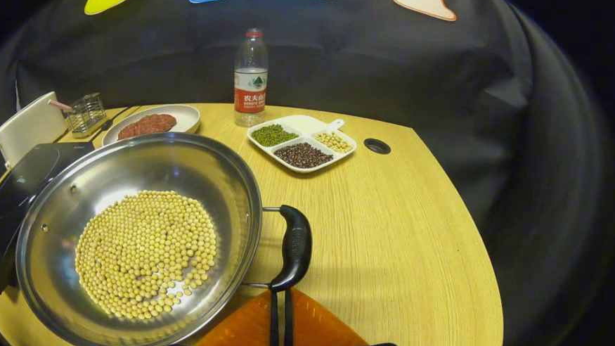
(1) Of the wooden table at column 402, row 258 and the steel pot at column 135, row 237, which lies nearer to the camera?
Solution: I'd say the steel pot.
(2) Distance of the spot at column 343, row 314 from the lens? [inches]
Solution: 6.3 in from the camera.
(3) Please identify which of the spot at column 443, row 266 and the spot at column 244, row 317 is nearest the camera.
Solution: Looks like the spot at column 244, row 317.
(4) What's the as-the-crow-flies distance from the wooden table at column 402, row 258 to the steel pot at column 135, row 237? [inches]
Solution: Just about 11.5 in.
(5) Is the camera more than 13 in away from the spot at column 280, row 227? Write 1 for yes and 0 for no.
Solution: 0
(6) what is distance of the spot at column 105, row 254 to the camera
[inches]
Solution: 5.6 in.
(7) Depth estimate for the spot at column 394, row 266, please. [inches]
Solution: That's 8.2 in.
(8) Report the depth value at the spot at column 386, row 264. [inches]
Solution: Looks like 8.3 in.
